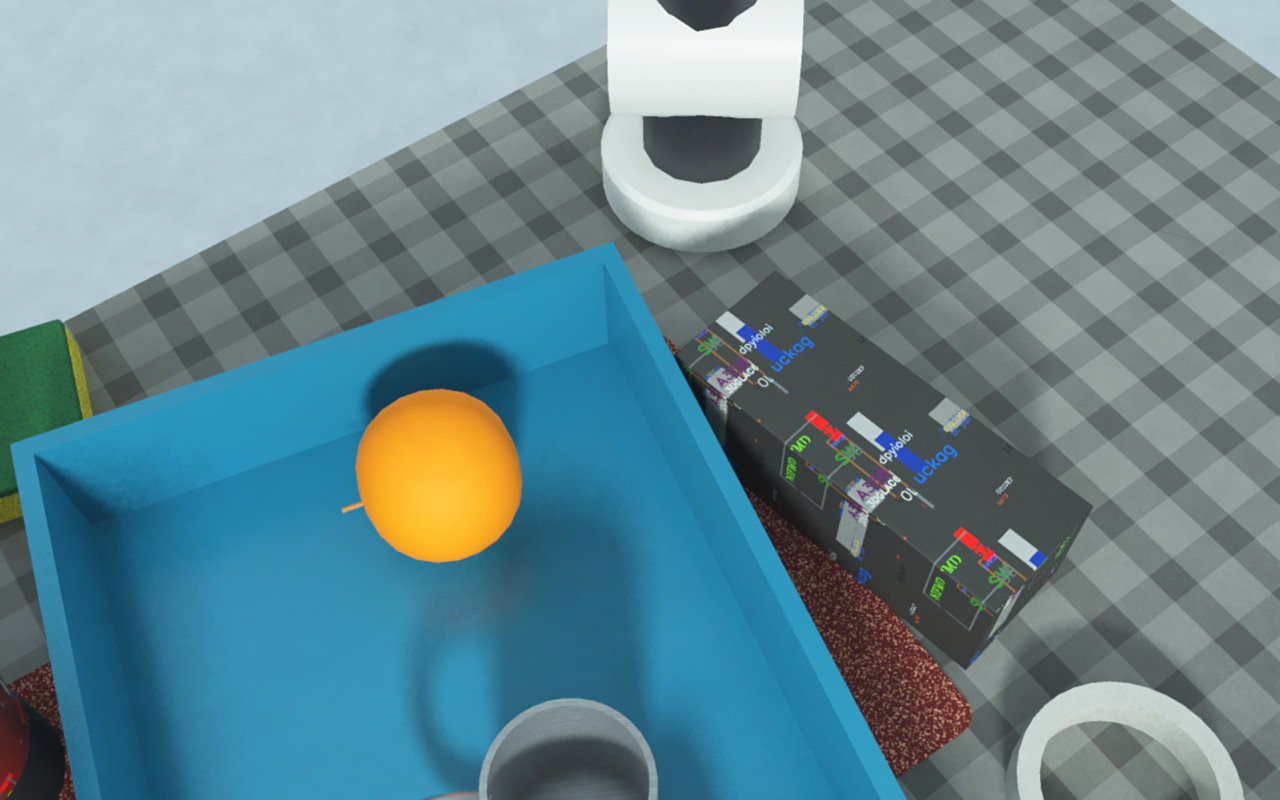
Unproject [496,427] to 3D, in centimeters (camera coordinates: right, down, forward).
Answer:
(-6.7, 1.3, 61.8)

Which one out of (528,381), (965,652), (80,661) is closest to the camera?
(80,661)

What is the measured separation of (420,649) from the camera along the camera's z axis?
0.631 m

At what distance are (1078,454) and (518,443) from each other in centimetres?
28.9

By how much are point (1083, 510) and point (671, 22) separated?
30.3cm

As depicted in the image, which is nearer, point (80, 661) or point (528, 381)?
point (80, 661)

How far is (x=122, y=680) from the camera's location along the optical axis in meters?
0.621

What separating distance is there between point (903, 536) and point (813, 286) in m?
0.205

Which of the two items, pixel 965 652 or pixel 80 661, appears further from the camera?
pixel 965 652

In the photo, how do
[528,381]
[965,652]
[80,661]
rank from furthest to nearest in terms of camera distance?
[528,381]
[965,652]
[80,661]

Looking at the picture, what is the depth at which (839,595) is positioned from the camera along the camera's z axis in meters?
0.643

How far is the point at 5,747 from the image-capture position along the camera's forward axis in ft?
1.798

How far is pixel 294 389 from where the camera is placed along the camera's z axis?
2.125ft

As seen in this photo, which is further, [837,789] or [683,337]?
[683,337]

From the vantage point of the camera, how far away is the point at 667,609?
25.16 inches

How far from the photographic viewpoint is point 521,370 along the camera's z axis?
28.03 inches

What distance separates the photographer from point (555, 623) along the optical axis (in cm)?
63.6

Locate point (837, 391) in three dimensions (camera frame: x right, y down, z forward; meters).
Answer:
(0.093, -0.004, 0.625)

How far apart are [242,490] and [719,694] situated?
264mm

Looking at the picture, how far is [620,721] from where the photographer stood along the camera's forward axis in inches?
20.79

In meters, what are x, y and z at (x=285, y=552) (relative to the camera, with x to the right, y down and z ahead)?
(-0.176, 0.076, 0.659)

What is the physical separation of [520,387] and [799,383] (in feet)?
0.530

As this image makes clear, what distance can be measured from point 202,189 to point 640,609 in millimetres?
1205
